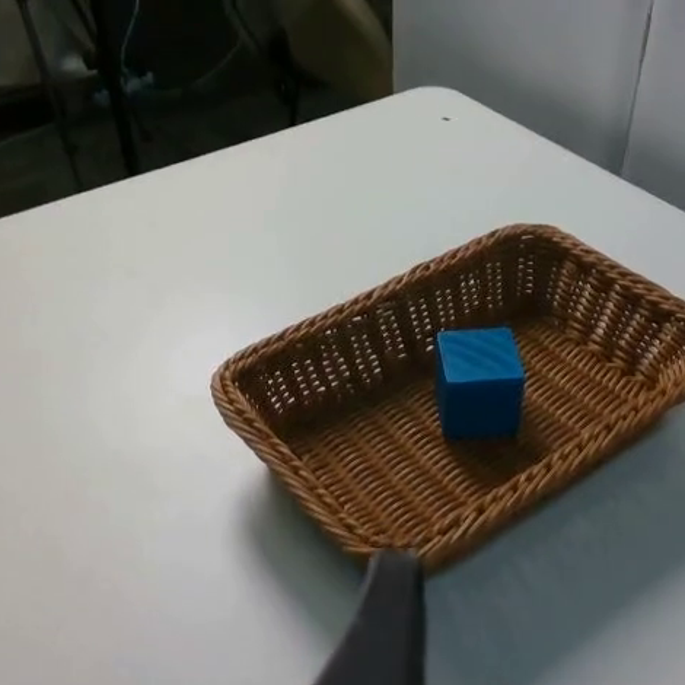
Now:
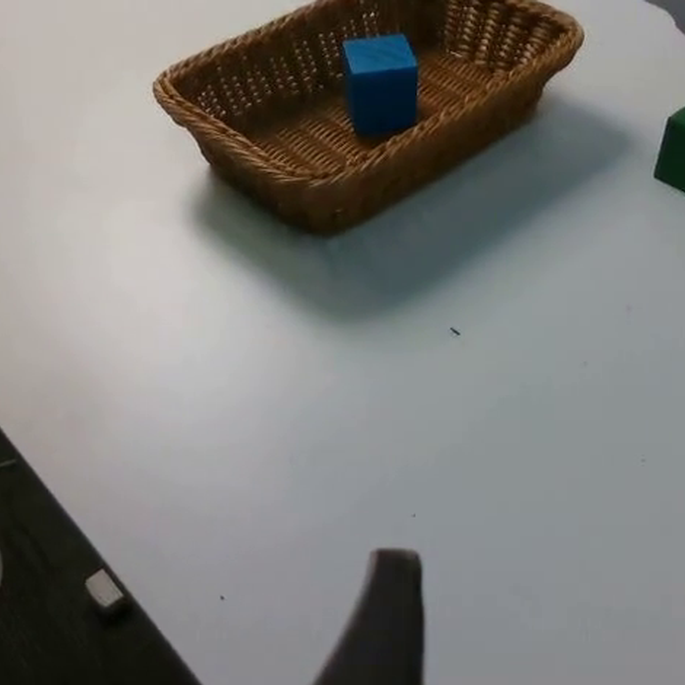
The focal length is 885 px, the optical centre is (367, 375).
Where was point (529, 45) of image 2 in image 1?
[657, 342]
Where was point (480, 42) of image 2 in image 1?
[596, 325]
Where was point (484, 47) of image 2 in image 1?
[601, 330]
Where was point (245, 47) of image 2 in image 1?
[324, 329]
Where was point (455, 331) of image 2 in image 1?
out of view
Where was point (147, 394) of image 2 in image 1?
out of view
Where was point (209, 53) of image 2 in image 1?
[281, 336]
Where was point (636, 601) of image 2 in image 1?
out of view
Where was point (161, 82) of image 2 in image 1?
[221, 376]
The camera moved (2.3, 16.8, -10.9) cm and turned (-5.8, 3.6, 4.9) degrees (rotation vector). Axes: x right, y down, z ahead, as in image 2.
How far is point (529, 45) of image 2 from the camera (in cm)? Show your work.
In image 1: (657, 342)
Lens distortion: small
Corrected for the turn = (657, 342) rotated by (5.8, -3.6, -4.9) degrees = (592, 231)
Parallax in y = 231 - 45 = 186 px
Pixels from centre = 231 - 375 = -144 px
Depth = (focal length · move down - pixels from centre · move ahead) / parallax = (885 · 16.8 - (-144) · (-10.9)) / 186 = (14868 - 1569.6) / 186 = 13298.4 / 186 = 71.5 cm
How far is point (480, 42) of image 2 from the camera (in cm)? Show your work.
In image 1: (596, 325)
Lens distortion: small
Corrected for the turn = (596, 325) rotated by (5.8, -3.6, -4.9) degrees = (531, 219)
Parallax in y = 219 - 42 = 177 px
Pixels from centre = 219 - 375 = -156 px
Depth = (focal length · move down - pixels from centre · move ahead) / parallax = (885 · 16.8 - (-156) · (-10.9)) / 177 = (14868 - 1700.4) / 177 = 13167.6 / 177 = 74.4 cm
